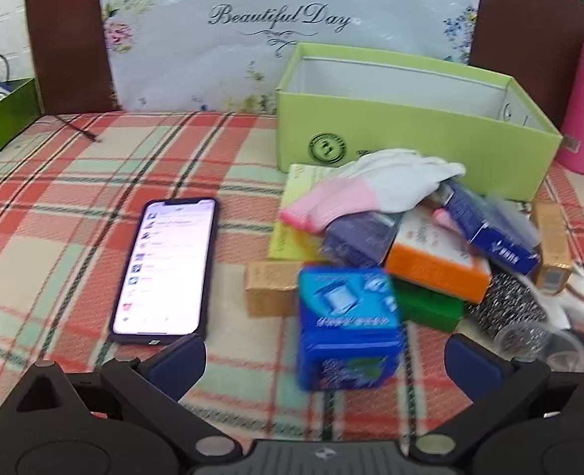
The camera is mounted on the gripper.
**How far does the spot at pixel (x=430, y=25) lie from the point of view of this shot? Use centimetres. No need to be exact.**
38

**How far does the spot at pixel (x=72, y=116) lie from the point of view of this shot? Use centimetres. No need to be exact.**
50

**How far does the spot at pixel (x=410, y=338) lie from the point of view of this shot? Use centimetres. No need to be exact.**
24

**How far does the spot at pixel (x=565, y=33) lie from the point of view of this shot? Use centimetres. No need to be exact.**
34

